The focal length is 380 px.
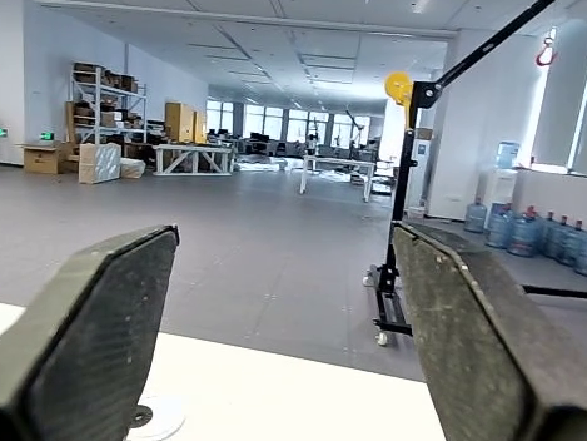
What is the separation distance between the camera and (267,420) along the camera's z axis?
34.8 centimetres

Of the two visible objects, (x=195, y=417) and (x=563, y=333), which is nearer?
(x=563, y=333)

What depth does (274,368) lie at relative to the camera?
424 millimetres

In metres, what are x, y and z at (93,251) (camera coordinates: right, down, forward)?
(-0.039, 0.006, 0.072)

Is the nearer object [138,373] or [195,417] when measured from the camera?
[138,373]

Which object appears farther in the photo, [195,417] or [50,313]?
[195,417]

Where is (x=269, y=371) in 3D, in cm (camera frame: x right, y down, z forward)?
(-2.6, 16.5, 41.8)

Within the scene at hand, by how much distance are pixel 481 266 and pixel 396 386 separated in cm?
39.5

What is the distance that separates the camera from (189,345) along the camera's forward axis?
448 millimetres

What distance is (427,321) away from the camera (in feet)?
0.272

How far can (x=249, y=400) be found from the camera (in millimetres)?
371

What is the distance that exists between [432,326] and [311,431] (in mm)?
307

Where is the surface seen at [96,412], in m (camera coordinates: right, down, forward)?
(-0.033, 0.033, 0.064)

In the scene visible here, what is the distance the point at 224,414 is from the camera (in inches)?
13.72

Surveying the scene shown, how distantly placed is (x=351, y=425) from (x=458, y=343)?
0.330 metres

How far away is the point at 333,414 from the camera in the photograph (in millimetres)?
365

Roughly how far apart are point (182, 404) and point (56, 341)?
34.3 centimetres

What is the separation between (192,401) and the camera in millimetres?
360

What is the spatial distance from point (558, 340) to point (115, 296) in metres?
0.074

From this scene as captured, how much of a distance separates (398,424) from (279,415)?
4.39 inches

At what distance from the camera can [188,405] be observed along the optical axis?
1.159 feet

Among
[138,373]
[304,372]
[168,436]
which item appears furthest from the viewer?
[304,372]

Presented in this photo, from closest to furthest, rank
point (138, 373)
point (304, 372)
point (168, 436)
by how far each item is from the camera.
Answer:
point (138, 373)
point (168, 436)
point (304, 372)
